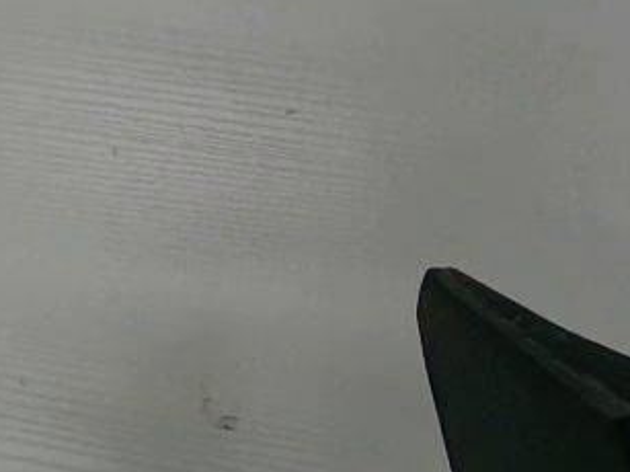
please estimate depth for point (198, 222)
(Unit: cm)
Around 32.6 centimeters.

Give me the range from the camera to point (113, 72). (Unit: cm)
Somewhere near 32.1 centimeters.

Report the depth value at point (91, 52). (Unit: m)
Roughly 0.320 meters from the viewpoint.

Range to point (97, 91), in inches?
Close to 12.6 inches.

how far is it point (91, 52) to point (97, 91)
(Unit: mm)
Close to 17 millimeters.

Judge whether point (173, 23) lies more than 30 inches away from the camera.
Nope.

